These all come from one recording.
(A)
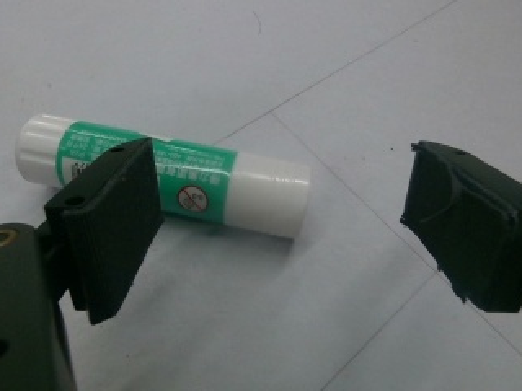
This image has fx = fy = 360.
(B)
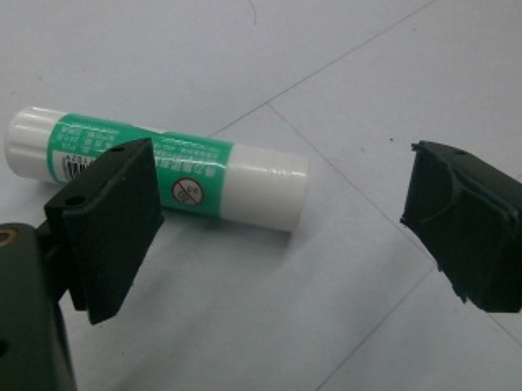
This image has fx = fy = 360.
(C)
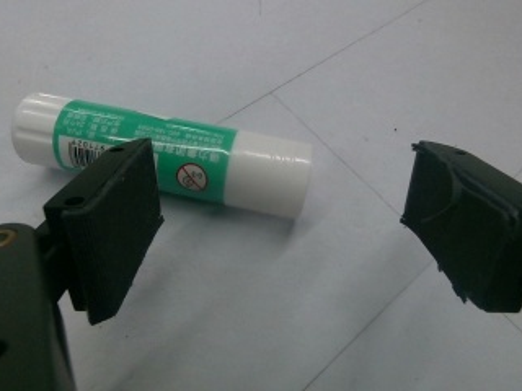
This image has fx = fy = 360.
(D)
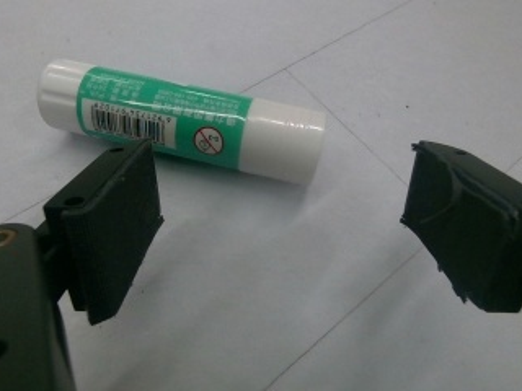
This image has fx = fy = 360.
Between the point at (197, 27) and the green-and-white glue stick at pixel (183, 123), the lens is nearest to the green-and-white glue stick at pixel (183, 123).
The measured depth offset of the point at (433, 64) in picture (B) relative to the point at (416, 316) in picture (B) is 55 mm.
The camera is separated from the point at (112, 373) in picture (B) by 103 mm.
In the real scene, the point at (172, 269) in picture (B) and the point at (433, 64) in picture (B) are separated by 153 mm, point to point.
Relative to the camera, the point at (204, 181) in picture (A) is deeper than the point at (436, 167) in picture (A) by 22 mm.
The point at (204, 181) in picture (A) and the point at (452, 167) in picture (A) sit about 71 mm from each other.
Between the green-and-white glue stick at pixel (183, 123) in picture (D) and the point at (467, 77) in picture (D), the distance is 131 mm.
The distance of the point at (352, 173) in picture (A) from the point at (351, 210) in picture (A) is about 17 mm.
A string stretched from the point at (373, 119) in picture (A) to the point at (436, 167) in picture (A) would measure 72 mm.
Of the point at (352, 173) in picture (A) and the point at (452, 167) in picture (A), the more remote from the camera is the point at (352, 173) in picture (A).
